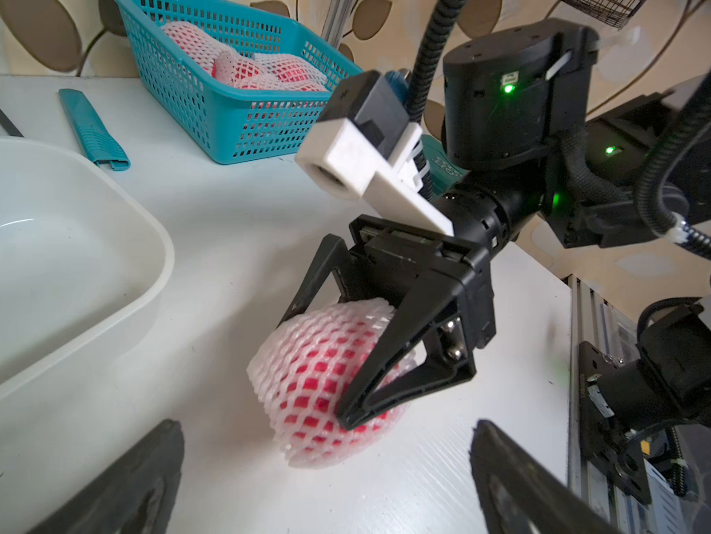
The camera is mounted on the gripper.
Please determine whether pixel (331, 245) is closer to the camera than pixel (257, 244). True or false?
true

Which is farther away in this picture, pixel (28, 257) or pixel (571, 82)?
pixel (28, 257)

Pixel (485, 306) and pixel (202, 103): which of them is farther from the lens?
pixel (202, 103)

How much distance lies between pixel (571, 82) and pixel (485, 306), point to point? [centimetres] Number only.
12.0

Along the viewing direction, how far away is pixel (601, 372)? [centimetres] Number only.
44.4

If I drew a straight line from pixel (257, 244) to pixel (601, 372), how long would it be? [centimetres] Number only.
48.7

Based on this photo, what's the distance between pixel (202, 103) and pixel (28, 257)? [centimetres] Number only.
20.6

